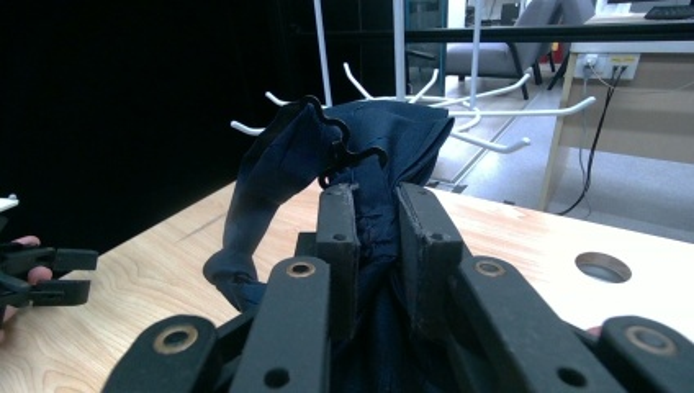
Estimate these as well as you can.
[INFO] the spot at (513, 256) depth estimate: 398 mm.
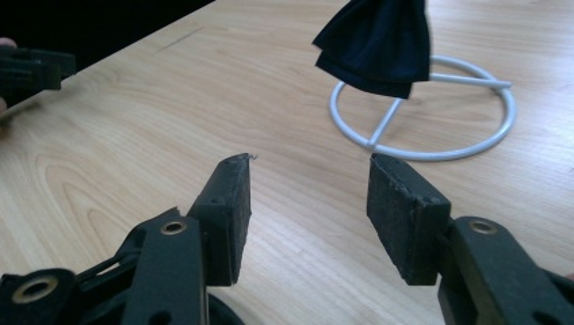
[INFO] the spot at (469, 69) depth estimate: 252 mm.
